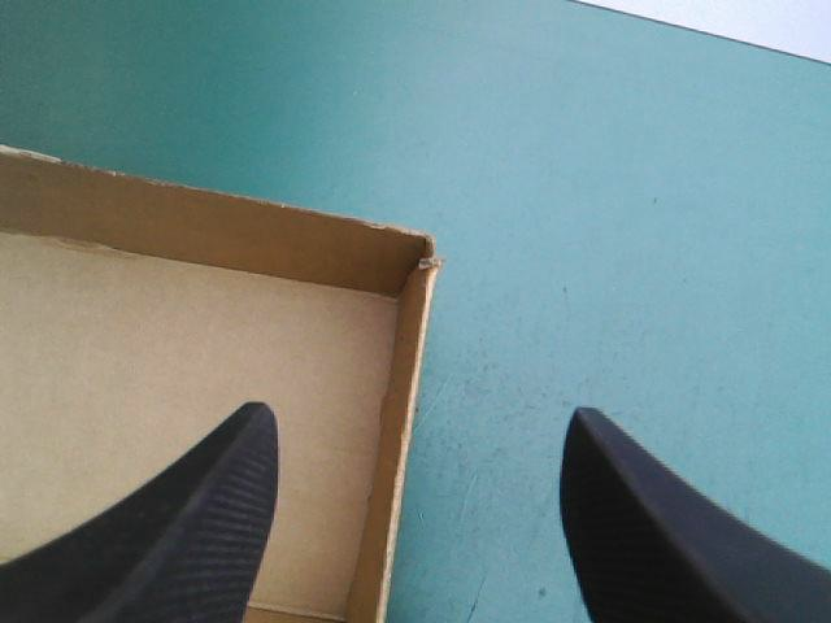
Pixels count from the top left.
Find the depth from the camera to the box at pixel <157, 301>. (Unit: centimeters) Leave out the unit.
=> 37.0
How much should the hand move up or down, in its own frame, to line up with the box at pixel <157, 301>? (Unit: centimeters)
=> down by 6.8
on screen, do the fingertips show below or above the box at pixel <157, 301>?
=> below
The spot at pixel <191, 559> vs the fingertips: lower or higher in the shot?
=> lower
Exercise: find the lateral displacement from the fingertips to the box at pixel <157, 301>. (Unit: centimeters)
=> left by 14.9
